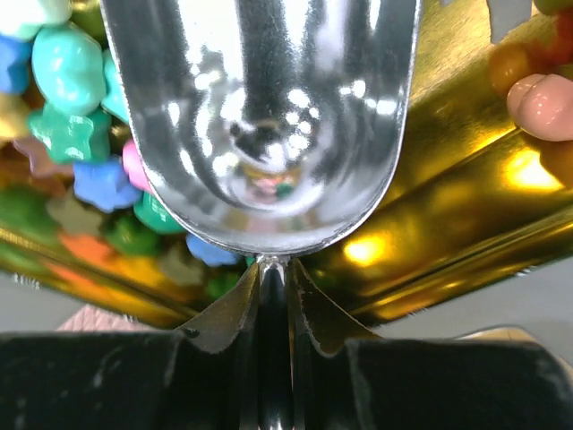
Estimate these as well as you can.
What distance is the spot at pixel 153,399 from the camera at?
Answer:
approx. 0.032 meters
Estimate how far from the lens the spot at pixel 226,232 is.
Answer:
approx. 0.108 meters
I need the actual distance from the spot at pixel 243,338 to the spot at pixel 538,74, not the on-screen one.
Answer:
approx. 0.113 meters
Checking: how far is the spot at pixel 538,74 from my camera right now?
Answer:
approx. 0.104 meters
Taking depth into account, what's the distance between the spot at pixel 181,206 and the spot at pixel 149,381?
Answer:
approx. 0.078 meters
What is the direct line distance between the spot at pixel 534,75 and the spot at pixel 153,399?
Answer:
approx. 0.128 meters
